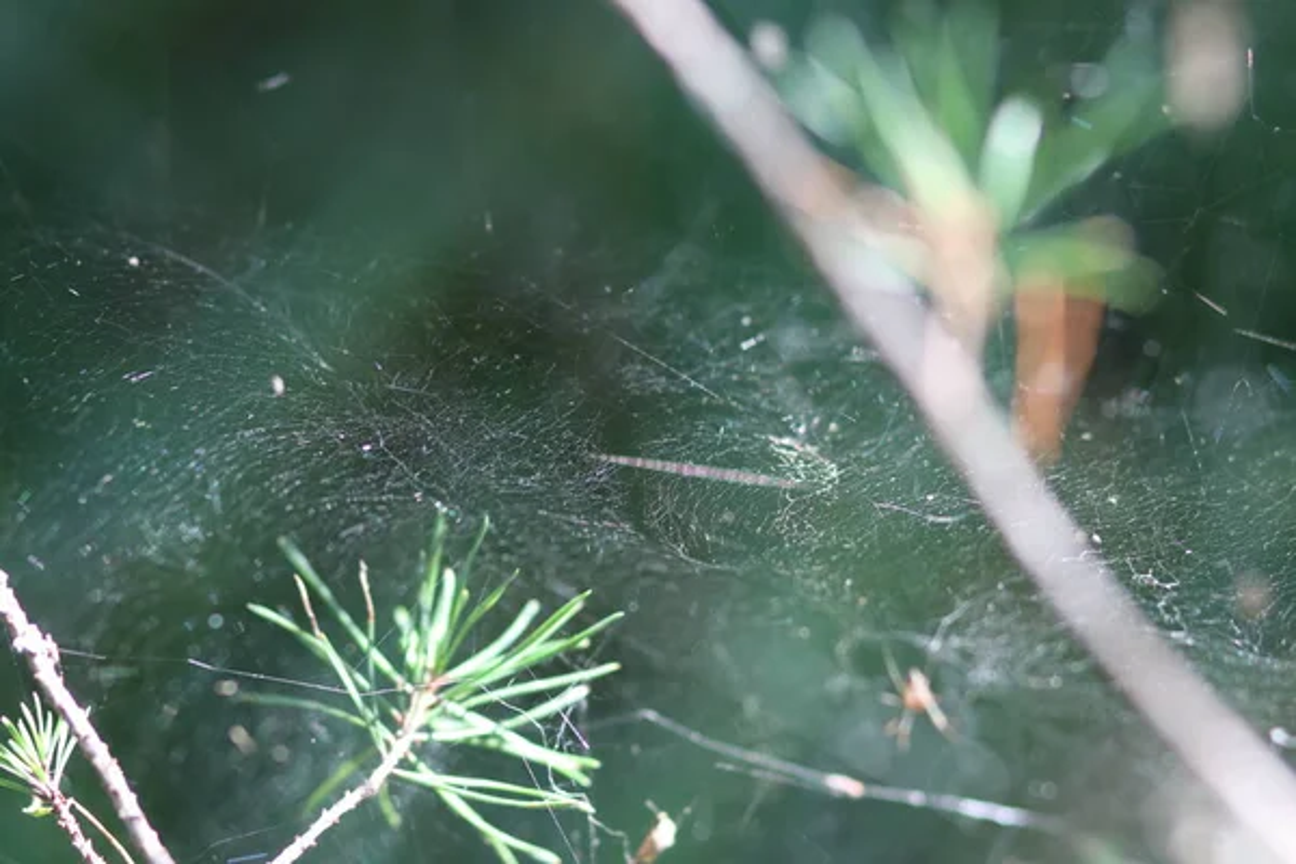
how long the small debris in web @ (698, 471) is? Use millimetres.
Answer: 23 mm
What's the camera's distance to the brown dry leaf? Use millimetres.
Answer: 163 mm
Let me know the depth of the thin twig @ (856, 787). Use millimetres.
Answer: 160 mm
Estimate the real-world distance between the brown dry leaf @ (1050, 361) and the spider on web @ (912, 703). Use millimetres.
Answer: 49 mm
